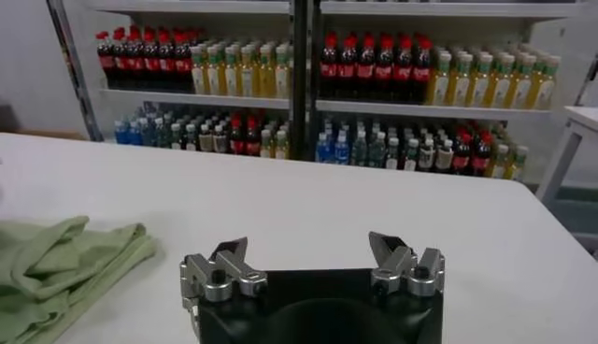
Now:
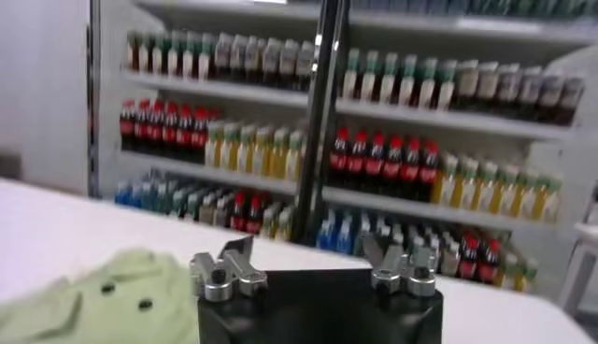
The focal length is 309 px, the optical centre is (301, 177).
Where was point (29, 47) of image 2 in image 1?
out of view
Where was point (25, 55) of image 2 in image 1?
out of view
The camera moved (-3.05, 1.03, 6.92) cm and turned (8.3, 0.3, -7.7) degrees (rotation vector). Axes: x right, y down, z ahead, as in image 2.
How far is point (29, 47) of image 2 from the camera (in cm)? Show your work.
Match in image 1: out of view, so can't triangulate
Estimated depth: about 196.5 cm
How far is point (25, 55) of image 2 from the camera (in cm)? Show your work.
Match in image 1: out of view, so can't triangulate
Estimated depth: about 197.7 cm
